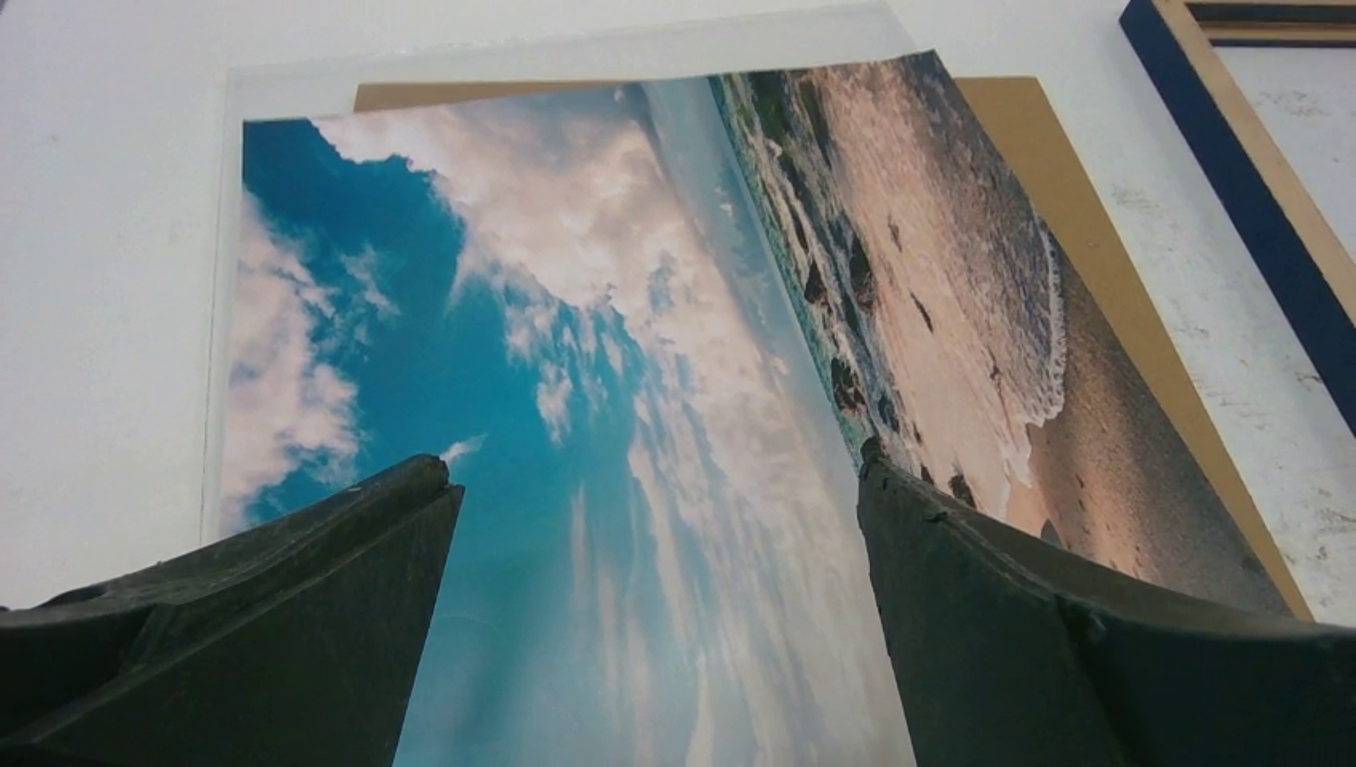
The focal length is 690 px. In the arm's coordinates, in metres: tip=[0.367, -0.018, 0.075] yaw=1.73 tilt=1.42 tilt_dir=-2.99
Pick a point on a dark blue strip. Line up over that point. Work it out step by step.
Dark blue strip: pixel (1307, 299)
Spot straight below the gripper: (645, 557)
Offset right in the image ≈ 0.243 m
Offset up in the image ≈ 0.101 m
Image right, in the arm's axes = (cos(yaw), sin(yaw)) = (cos(1.73), sin(1.73)) = (-0.159, 0.987)
Image up, in the arm's axes = (-sin(yaw), cos(yaw)) = (-0.987, -0.159)
Move = offset right · image right + offset up · image up = 0.243 · (-0.159, 0.987) + 0.101 · (-0.987, -0.159) = (-0.138, 0.224) m
Goal = tip + move = (0.367, -0.018) + (-0.138, 0.224) = (0.229, 0.206) m
Length of the move = √((-0.138)² + 0.224²) = 0.263 m
Lined up before moving (within 0.02 m)? 0.263 ≥ 0.02, so no
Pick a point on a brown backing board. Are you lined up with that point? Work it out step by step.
Brown backing board: pixel (1009, 103)
Spot straight below the gripper: (645, 557)
Offset right in the image ≈ 0.157 m
Offset up in the image ≈ 0.211 m
Image right, in the arm's axes = (cos(yaw), sin(yaw)) = (cos(1.73), sin(1.73)) = (-0.159, 0.987)
Image up, in the arm's axes = (-sin(yaw), cos(yaw)) = (-0.987, -0.159)
Move = offset right · image right + offset up · image up = 0.157 · (-0.159, 0.987) + 0.211 · (-0.987, -0.159) = (-0.233, 0.121) m
Goal = tip + move = (0.367, -0.018) + (-0.233, 0.121) = (0.134, 0.103) m
Length of the move = √((-0.233)² + 0.121²) = 0.263 m
Lined up (within 0.02 m)? 0.263 ≥ 0.02, so no
